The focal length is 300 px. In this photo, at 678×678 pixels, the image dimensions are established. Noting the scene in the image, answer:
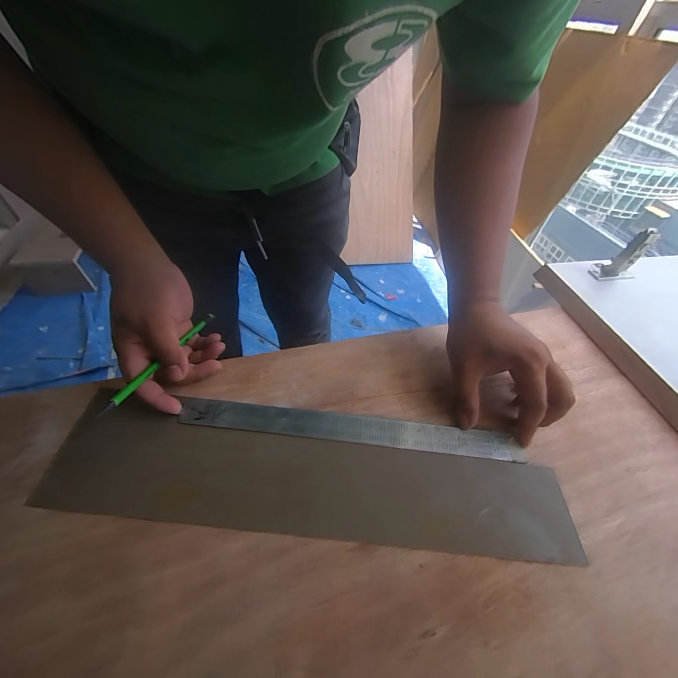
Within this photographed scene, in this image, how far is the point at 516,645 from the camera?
7.79 inches

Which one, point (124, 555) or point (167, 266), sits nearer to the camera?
point (124, 555)

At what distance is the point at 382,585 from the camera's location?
0.21m

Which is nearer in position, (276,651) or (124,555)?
(276,651)

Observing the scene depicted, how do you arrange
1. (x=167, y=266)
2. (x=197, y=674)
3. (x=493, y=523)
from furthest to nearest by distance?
(x=167, y=266) > (x=493, y=523) > (x=197, y=674)

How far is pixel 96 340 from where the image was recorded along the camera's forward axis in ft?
3.61

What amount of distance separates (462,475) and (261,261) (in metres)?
0.48

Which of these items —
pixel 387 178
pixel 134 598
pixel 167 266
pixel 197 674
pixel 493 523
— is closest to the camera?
pixel 197 674

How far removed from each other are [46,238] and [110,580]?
1.59m

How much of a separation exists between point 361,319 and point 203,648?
3.680 feet

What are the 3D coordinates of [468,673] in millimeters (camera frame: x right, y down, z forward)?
(82, 212, 188)

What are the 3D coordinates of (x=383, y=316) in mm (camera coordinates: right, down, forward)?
(192, -96, 1276)

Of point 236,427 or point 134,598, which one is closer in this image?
point 134,598

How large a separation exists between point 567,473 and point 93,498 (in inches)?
16.59

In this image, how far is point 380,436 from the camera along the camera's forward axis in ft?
0.94

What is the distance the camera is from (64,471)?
10.16 inches

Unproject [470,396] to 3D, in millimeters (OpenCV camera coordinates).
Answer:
(125, 55, 282)

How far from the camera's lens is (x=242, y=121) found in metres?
0.24

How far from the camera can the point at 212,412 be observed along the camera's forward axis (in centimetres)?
29.3

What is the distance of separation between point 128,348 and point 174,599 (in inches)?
7.92

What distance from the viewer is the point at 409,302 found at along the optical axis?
1357mm

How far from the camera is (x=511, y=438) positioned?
0.944ft

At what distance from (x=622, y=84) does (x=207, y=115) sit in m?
1.27
